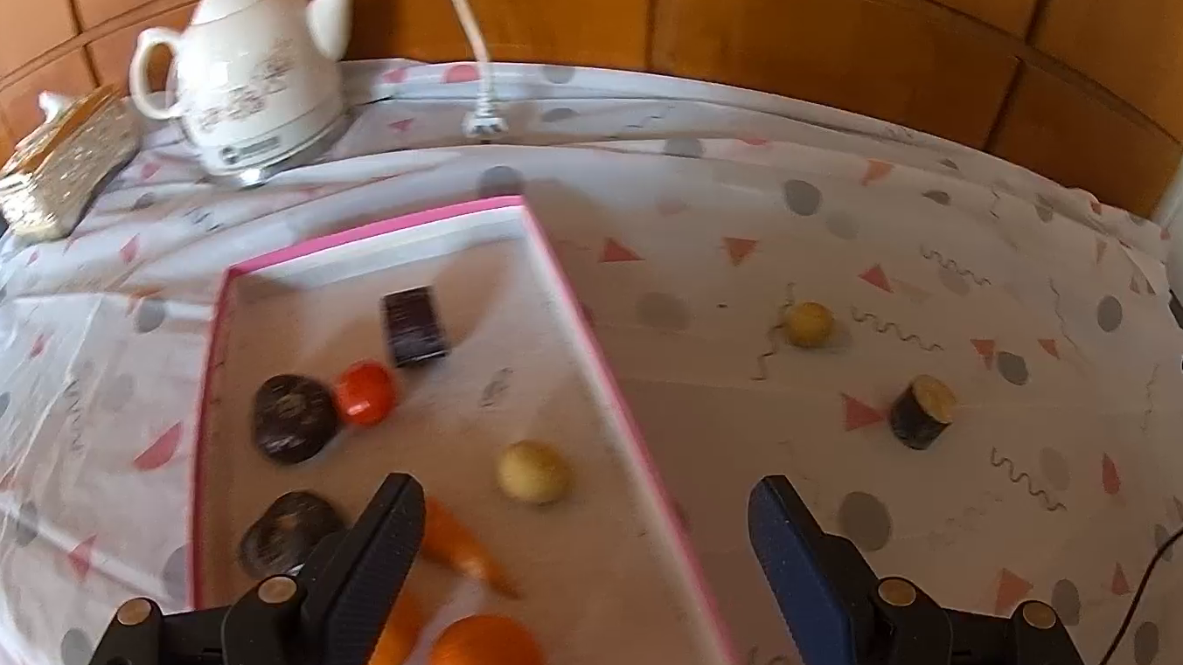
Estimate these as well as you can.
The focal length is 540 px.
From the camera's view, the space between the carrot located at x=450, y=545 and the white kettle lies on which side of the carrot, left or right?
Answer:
Left
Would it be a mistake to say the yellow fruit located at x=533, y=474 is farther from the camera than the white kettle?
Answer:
Yes
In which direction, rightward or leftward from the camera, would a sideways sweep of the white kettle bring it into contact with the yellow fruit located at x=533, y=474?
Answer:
Rightward
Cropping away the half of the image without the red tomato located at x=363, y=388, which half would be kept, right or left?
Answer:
Left
